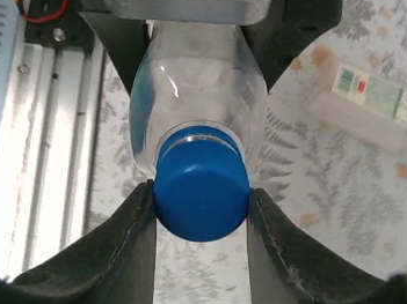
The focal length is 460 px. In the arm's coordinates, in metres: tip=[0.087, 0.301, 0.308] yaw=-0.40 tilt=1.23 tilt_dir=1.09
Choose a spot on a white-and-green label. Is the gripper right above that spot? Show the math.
White-and-green label: at (382, 107)
Spot straight below the gripper: (204, 196)
Offset right in the picture ≈ 0.230 m
Offset up in the picture ≈ 0.157 m
Picture right, in the arm's axes = (cos(yaw), sin(yaw)) = (cos(-0.40), sin(-0.40)) = (0.921, -0.389)
Picture up, in the arm's axes = (-sin(yaw), cos(yaw)) = (0.389, 0.921)
Move = offset right * picture right + offset up * picture up = 0.230 * (0.921, -0.389) + 0.157 * (0.389, 0.921) = (0.273, 0.055) m
Target = tip + move = (0.087, 0.301) + (0.273, 0.055) = (0.360, 0.356) m
Length of the move = sqrt(0.273^2 + 0.055^2) = 0.278 m
Lined up (within 0.02 m)? 0.278 >= 0.02, so no
